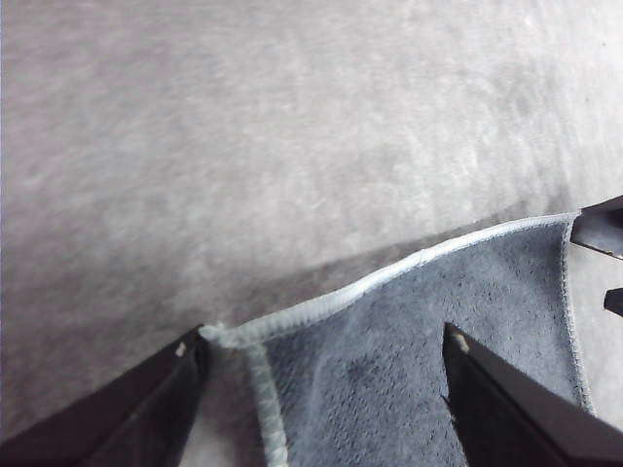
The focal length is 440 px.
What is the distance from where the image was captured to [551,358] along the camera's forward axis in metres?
0.265

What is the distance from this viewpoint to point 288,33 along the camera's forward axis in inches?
6.80

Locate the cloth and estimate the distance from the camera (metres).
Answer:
(409, 360), 0.185 metres

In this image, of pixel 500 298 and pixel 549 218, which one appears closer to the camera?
pixel 500 298

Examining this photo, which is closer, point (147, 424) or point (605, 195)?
point (147, 424)

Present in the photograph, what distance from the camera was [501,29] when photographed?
0.999 ft

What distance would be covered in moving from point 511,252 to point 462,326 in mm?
68

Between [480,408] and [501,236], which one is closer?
[480,408]

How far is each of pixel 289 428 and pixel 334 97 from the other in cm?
12.7

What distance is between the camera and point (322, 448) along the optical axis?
15.0cm

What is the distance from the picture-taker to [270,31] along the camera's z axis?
0.167m

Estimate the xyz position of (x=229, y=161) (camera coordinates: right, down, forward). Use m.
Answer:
(-0.031, -0.023, 0.145)

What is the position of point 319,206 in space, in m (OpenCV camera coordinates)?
(-0.002, -0.010, 0.168)

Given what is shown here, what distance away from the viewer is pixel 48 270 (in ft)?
0.352

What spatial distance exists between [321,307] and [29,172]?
93 mm

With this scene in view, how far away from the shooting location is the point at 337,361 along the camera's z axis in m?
0.160

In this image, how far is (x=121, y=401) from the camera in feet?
0.273
